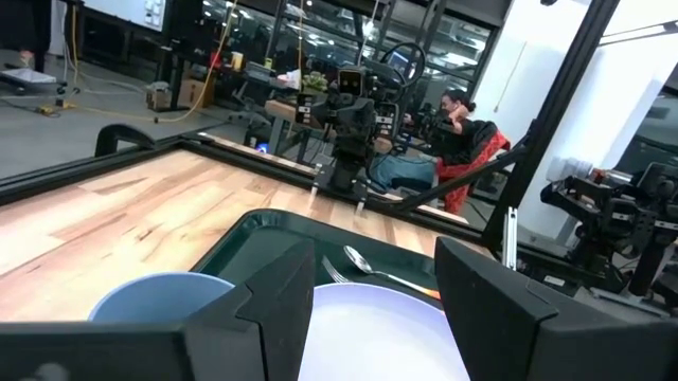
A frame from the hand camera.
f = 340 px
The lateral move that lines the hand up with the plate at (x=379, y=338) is 1.1 inches to the right.
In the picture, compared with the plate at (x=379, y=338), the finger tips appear higher.
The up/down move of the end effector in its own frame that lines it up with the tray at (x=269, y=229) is 6.9 inches down.
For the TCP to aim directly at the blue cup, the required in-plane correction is 4.6 inches to the left and 2.7 inches down.
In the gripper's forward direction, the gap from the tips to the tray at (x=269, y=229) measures 15.1 inches.
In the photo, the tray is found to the left of the gripper.
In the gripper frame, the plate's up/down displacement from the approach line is 8.4 inches down.
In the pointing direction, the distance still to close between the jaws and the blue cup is 2.7 inches.
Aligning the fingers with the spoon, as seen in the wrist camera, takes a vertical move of 8.1 inches down.
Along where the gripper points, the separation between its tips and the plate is 7.7 inches.
